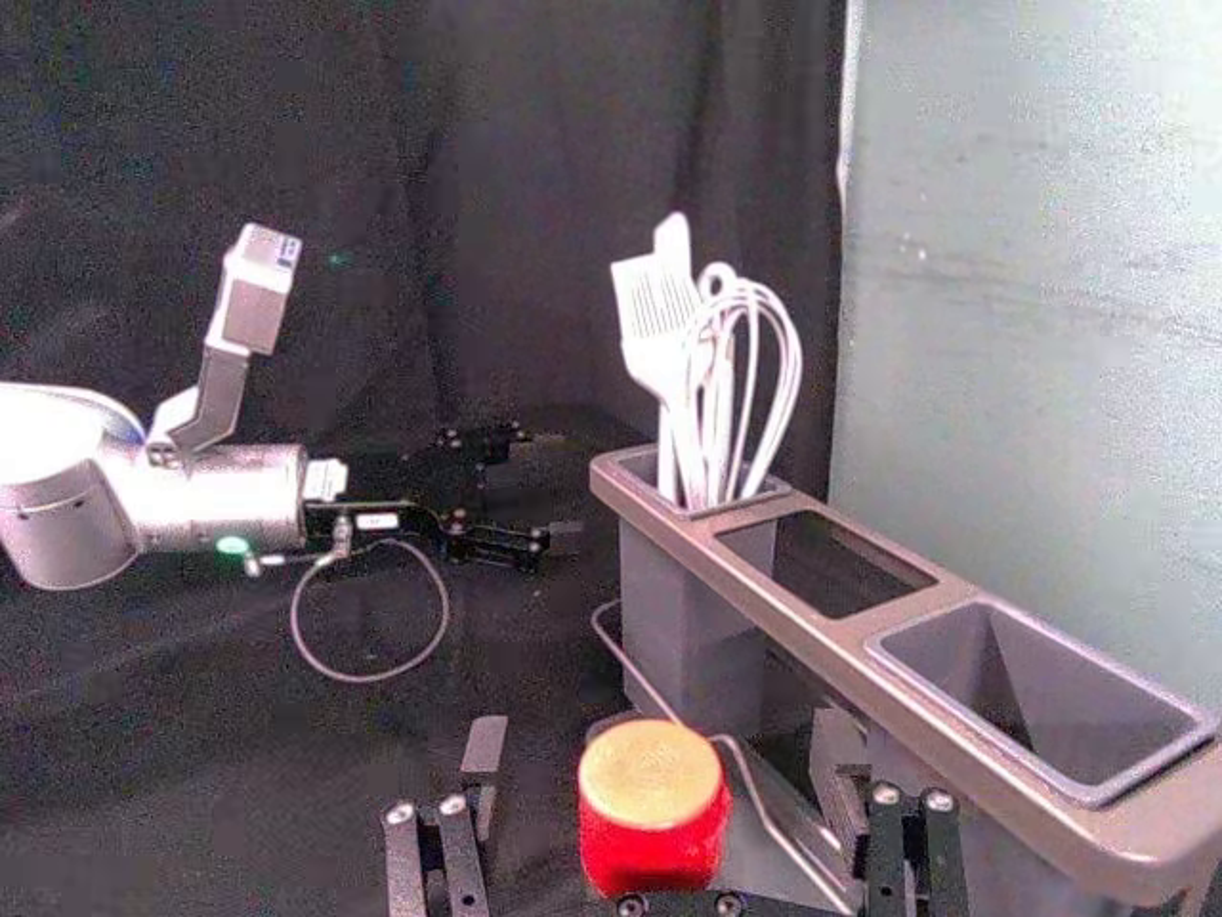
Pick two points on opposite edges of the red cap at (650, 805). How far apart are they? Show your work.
Physical size ≈ 2.7 cm
Edges: (580, 808), (730, 803)
Size in the image = √((730 − 580)² + (808 − 803)²) = 150 px
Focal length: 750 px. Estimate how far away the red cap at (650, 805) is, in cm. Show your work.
Distance from the camera = focal length × physical size / size in the image = 750 × 2.7 / 150 = 13.5 cm
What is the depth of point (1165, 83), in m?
0.595
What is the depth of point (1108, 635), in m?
0.730
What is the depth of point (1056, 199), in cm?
68.6
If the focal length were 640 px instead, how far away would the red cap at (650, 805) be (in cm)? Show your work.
Distance from the camera = focal length × physical size / size in the image = 640 × 2.7 / 150 = 11.5 cm
